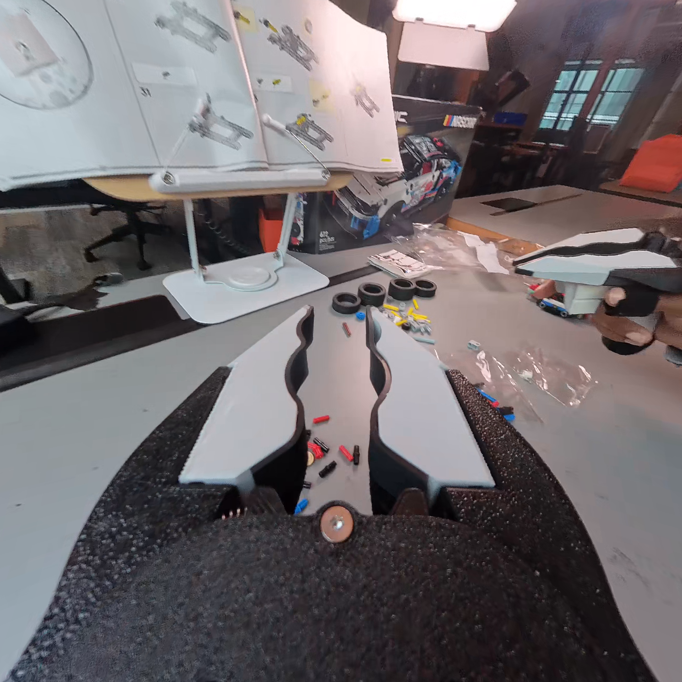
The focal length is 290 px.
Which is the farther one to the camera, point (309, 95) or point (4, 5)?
point (309, 95)

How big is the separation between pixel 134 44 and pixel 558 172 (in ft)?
14.76

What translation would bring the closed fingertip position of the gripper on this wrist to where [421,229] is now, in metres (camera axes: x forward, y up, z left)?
(0.481, 0.232, -0.177)

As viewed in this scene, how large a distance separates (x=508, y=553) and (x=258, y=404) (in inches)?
2.53

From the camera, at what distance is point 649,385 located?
1.138 ft

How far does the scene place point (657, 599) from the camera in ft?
0.60

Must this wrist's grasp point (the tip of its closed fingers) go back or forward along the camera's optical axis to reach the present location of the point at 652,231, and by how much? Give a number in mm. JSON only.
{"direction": "forward", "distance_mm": 94}

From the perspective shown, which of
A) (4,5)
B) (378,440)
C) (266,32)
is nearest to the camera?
(378,440)

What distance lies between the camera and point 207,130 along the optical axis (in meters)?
0.30

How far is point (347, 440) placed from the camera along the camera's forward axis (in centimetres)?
25.7

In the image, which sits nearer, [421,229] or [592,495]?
[592,495]

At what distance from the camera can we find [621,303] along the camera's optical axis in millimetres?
241

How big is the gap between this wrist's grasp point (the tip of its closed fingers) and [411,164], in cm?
55.8

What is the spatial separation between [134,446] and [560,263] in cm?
39.1

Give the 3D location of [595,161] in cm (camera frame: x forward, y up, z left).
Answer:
(329.6, 207.2, -293.1)

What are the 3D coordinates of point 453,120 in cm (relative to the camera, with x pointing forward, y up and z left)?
(57.2, 44.0, -22.4)

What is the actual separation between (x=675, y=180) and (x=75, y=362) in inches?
122.44

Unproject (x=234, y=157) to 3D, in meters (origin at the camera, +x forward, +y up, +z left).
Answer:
(0.320, 0.205, 0.119)

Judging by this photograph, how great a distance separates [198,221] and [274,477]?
2.69 meters

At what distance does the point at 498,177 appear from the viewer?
3.69 metres

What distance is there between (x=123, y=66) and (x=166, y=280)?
0.821 ft

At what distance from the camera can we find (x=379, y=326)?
0.390ft

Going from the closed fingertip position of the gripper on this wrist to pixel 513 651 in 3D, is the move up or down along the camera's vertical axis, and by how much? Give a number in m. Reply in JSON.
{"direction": "down", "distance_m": 0.056}

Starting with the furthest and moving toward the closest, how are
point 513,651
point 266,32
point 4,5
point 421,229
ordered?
1. point 421,229
2. point 266,32
3. point 4,5
4. point 513,651

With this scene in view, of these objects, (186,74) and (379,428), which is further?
(186,74)

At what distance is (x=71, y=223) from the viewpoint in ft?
8.01

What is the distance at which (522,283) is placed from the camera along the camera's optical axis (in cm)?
55.1
